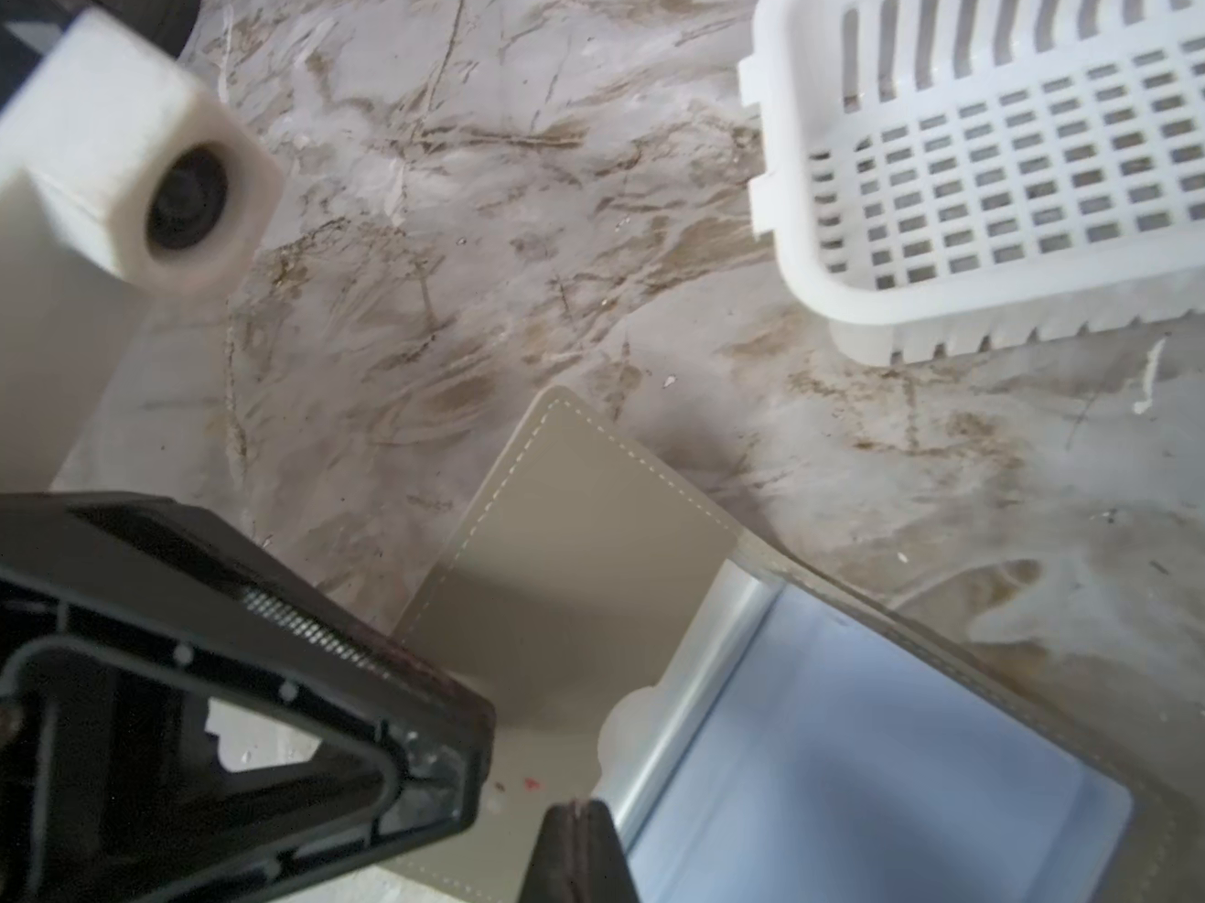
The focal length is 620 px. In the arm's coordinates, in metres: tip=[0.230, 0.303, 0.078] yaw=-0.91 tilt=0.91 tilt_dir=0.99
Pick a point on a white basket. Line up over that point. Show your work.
White basket: pixel (1076, 134)
Going straight down, the gripper lands at: (673, 811)
Error right in the image ≈ 0.113 m
Error up in the image ≈ 0.147 m
Image right, in the arm's axes = (cos(yaw), sin(yaw)) = (cos(-0.91), sin(-0.91)) = (0.614, -0.790)
Image up, in the arm's axes = (-sin(yaw), cos(yaw)) = (0.790, 0.614)
Move = error right × image right + error up × image up = 0.113 × (0.614, -0.790) + 0.147 × (0.790, 0.614) = (0.186, 0.001) m
New position = tip + move = (0.230, 0.303) + (0.186, 0.001) = (0.416, 0.304) m
Length of the move = √(0.186² + 0.001²) = 0.186 m
Already lined up (within 0.02 m)? 0.186 ≥ 0.02, so no
